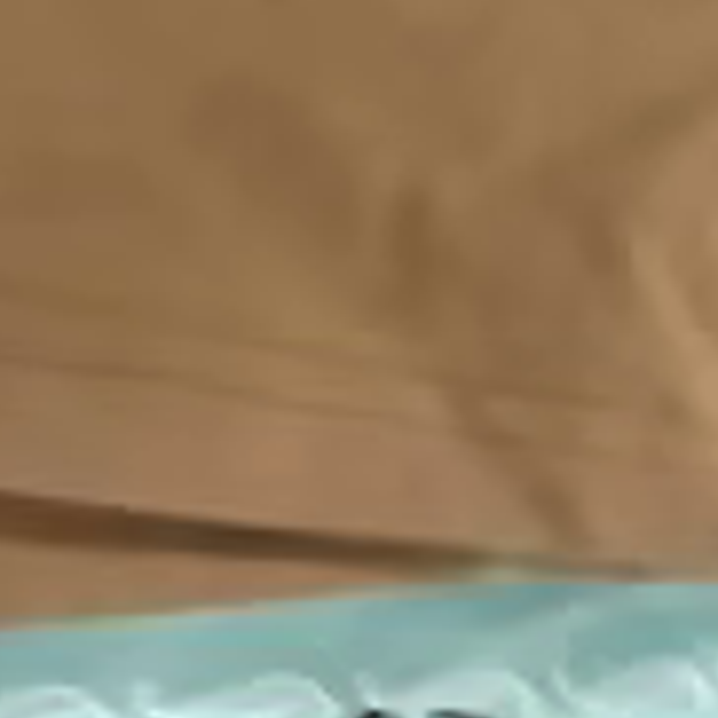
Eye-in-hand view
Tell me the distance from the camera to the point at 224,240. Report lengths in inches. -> 10.2
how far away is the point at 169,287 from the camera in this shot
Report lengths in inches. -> 10.1
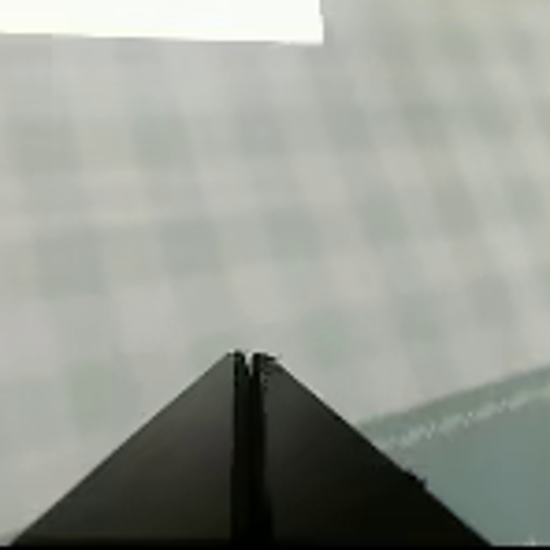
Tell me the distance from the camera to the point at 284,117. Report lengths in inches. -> 24.2
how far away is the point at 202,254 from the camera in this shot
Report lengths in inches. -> 21.5
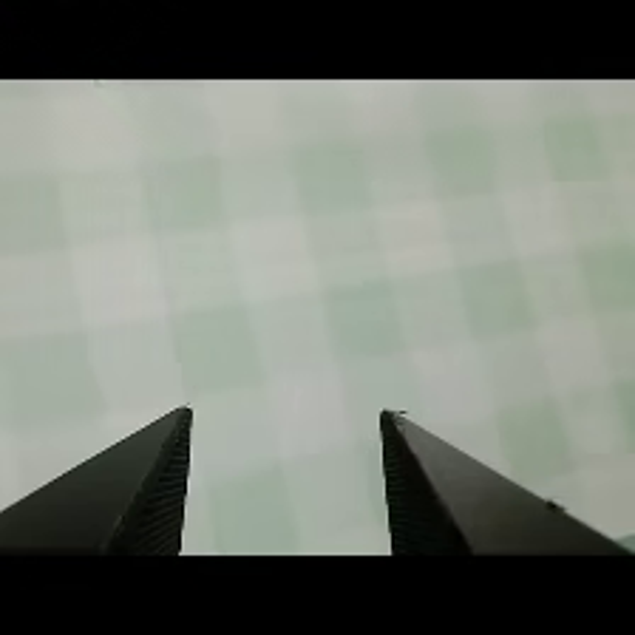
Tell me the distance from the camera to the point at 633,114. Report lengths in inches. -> 15.5
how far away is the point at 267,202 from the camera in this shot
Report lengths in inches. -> 13.3
